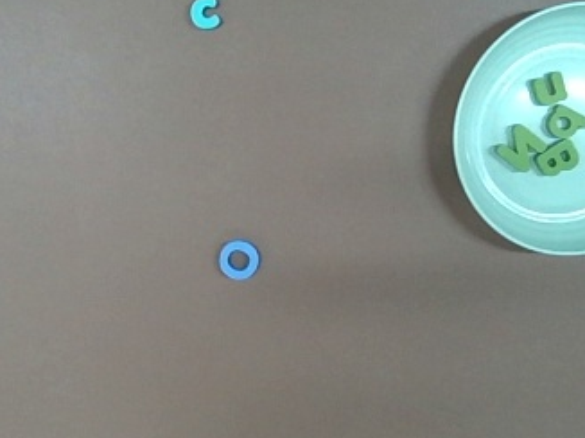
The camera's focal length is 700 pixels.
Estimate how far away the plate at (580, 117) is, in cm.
55.0
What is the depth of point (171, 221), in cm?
58.2
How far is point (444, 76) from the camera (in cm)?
56.1
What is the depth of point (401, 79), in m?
0.562
